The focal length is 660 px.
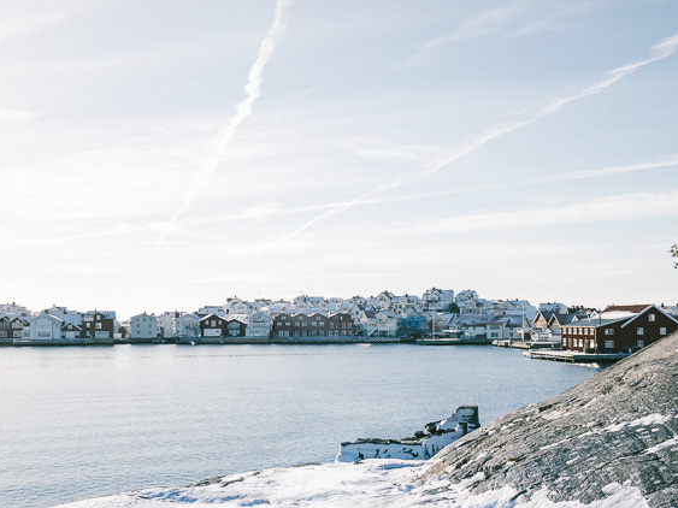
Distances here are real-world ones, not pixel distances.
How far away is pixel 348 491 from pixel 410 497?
5.14 ft

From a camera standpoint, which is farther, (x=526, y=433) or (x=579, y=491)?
(x=526, y=433)

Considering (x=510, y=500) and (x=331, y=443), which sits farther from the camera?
(x=331, y=443)

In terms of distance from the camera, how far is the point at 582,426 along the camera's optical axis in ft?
36.4

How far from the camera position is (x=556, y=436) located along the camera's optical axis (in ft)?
36.6

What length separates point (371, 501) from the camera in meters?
11.2

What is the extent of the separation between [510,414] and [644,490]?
6.42 metres

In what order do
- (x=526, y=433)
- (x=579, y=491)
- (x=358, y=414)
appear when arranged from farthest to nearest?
(x=358, y=414)
(x=526, y=433)
(x=579, y=491)

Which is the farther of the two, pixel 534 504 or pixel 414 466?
pixel 414 466

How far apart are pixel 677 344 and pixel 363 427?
99.7 ft

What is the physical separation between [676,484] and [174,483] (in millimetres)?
25022

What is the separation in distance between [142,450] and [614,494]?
32908 millimetres

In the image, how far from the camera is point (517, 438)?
12069 millimetres

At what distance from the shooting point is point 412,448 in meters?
21.1

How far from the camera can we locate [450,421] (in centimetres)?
2725

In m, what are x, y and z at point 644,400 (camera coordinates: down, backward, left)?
(2.49, -10.98, -5.21)

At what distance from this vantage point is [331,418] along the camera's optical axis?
48362 mm

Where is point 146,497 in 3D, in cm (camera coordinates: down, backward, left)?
(455, -1258, 357)

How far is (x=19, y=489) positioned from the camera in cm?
2930

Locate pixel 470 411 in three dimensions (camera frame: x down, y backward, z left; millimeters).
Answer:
(6601, -27531, -5538)

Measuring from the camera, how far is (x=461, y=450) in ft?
43.7

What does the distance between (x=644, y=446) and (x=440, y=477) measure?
13.0 feet

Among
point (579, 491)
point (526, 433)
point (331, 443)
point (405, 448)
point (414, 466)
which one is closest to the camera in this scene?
point (579, 491)
